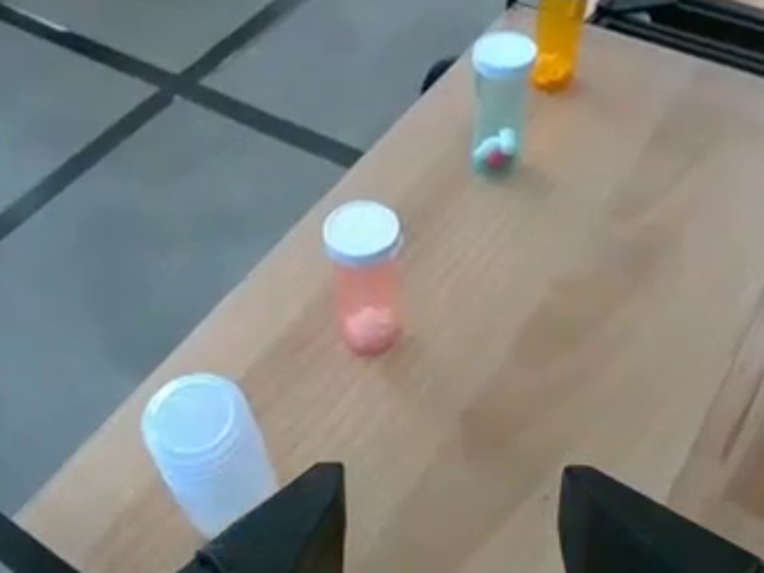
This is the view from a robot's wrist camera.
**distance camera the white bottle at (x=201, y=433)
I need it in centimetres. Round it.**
22 centimetres

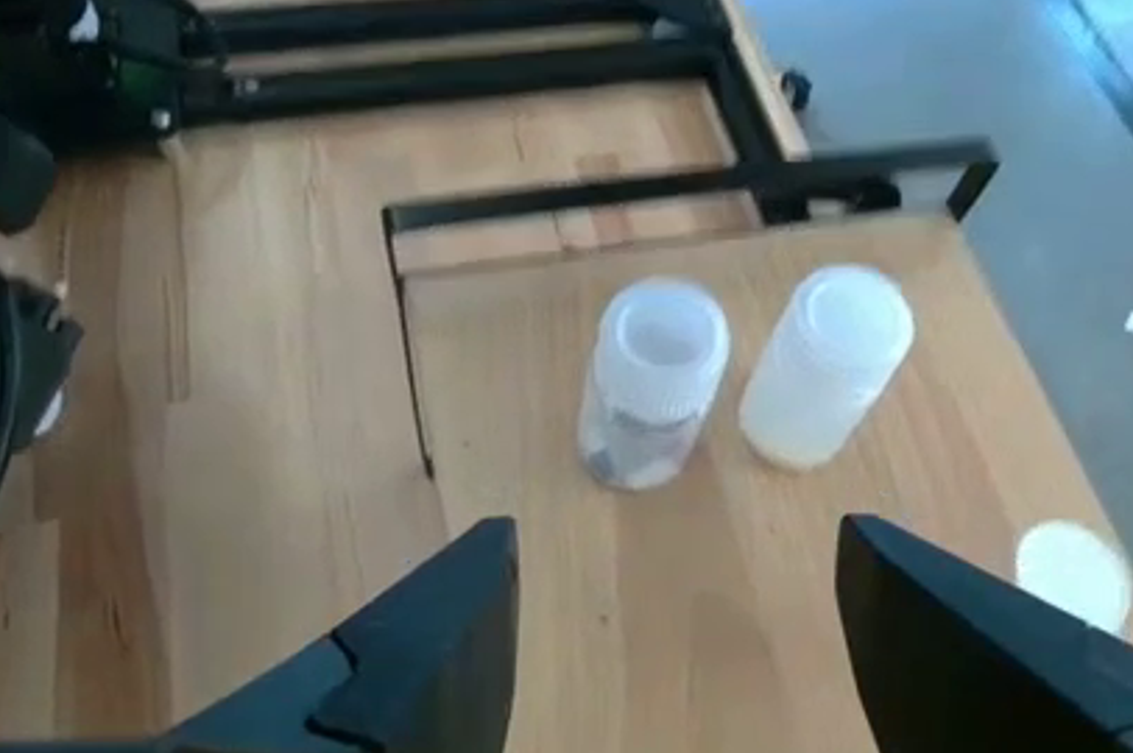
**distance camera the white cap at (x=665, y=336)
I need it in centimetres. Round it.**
22 centimetres

